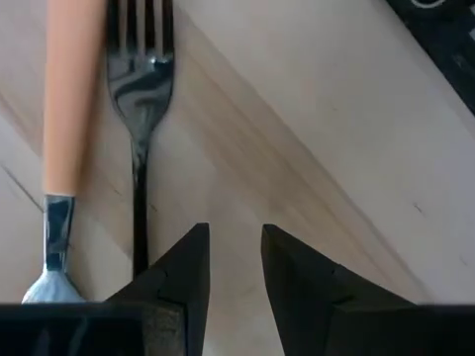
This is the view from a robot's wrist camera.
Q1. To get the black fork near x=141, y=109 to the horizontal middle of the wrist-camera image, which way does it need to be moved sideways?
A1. right

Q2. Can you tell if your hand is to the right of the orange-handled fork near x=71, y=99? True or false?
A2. true

